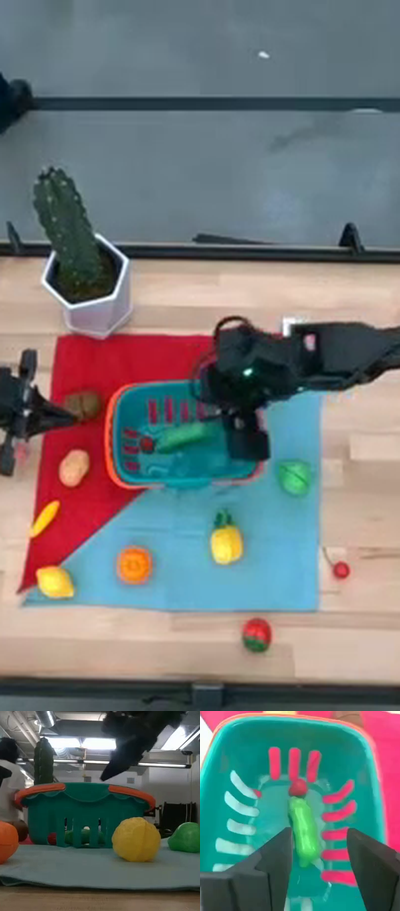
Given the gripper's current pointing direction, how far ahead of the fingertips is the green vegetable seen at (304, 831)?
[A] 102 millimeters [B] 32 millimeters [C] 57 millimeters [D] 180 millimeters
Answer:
A
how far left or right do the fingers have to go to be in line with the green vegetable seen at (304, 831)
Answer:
left: 6 millimeters
